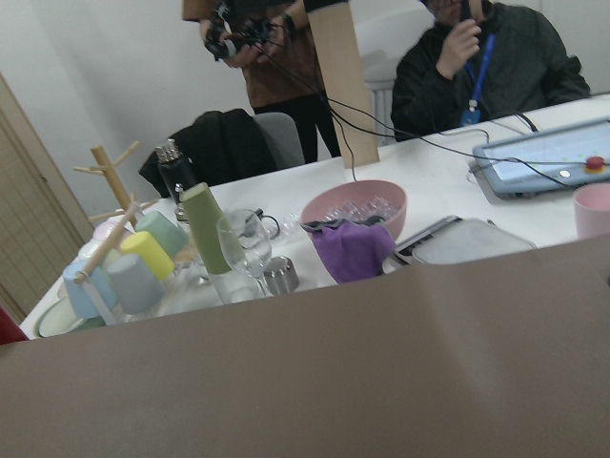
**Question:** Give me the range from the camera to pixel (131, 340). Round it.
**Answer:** 25 inches

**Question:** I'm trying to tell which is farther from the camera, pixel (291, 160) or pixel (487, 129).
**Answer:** pixel (291, 160)

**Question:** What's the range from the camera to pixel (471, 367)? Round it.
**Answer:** 18 inches

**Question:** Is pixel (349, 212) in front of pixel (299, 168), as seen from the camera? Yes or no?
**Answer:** yes

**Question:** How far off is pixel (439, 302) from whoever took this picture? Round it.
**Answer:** 21 inches

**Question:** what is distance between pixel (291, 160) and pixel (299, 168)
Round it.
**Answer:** 6 inches

